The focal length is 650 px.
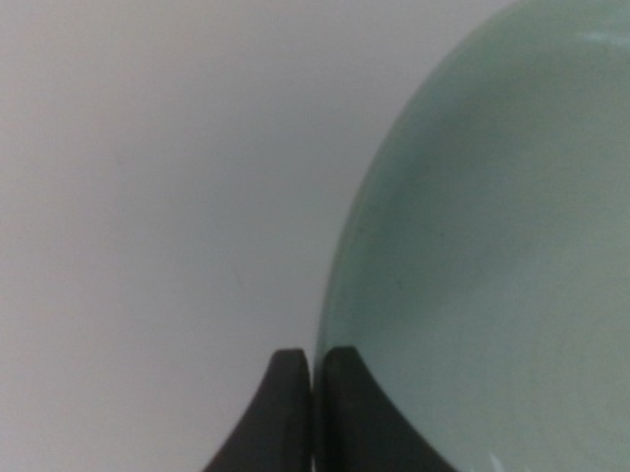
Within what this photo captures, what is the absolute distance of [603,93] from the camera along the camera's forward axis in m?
0.16

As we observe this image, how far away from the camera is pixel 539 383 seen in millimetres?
157

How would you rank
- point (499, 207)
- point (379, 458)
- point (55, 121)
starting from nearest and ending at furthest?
point (379, 458)
point (499, 207)
point (55, 121)

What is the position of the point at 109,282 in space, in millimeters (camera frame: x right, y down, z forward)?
(-89, 20, 282)

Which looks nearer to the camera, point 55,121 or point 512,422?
point 512,422

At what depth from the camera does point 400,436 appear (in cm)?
8.6

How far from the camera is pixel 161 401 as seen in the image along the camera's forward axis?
0.914 feet

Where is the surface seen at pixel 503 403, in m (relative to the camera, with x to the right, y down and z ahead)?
(0.044, 0.039, 0.155)

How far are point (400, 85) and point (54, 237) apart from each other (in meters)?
0.18

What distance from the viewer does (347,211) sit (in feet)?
1.03

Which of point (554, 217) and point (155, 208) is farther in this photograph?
point (155, 208)

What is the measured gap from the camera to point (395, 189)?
152 millimetres

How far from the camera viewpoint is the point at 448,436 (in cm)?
15.3

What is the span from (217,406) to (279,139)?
128 millimetres

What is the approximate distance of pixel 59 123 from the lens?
0.29 metres

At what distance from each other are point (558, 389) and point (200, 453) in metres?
0.17

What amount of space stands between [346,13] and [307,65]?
0.04 metres

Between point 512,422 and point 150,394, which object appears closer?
point 512,422

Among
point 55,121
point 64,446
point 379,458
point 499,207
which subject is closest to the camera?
point 379,458

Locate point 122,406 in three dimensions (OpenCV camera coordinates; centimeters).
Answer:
(-8.1, 7.1, 27.4)

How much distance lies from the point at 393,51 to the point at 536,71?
19.4 centimetres

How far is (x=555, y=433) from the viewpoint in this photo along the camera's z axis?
0.16m

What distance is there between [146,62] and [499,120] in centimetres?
20.1
